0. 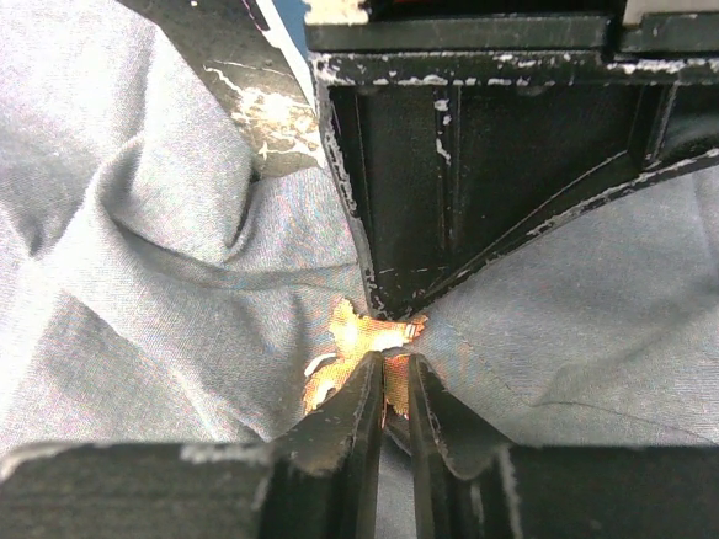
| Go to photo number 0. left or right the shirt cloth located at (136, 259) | left |
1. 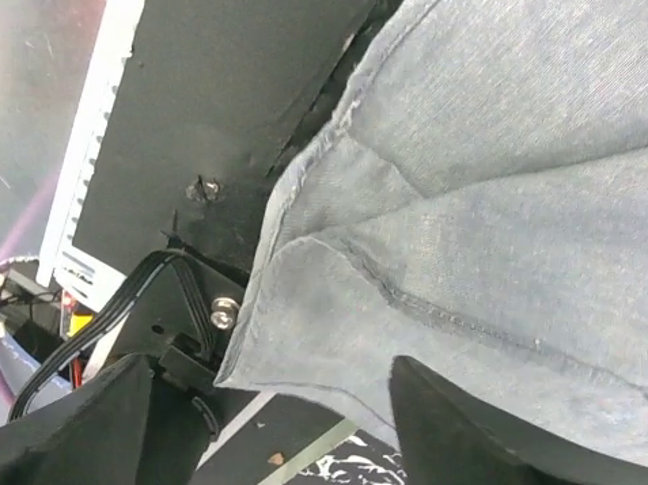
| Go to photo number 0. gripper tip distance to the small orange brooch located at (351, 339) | 1.5 cm |
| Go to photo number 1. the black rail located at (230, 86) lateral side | left |
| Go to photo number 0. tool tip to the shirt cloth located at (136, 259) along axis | 1.1 cm |
